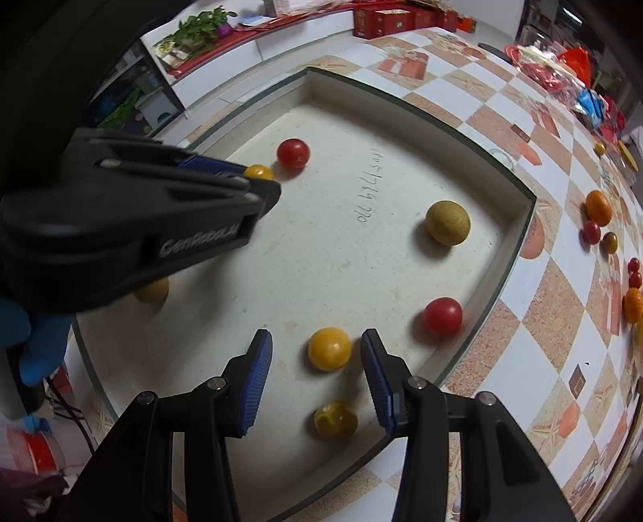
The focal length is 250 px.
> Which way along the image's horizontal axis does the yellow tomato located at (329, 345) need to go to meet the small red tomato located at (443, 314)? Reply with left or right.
Right.
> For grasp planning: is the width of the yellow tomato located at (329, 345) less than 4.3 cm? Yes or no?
Yes.
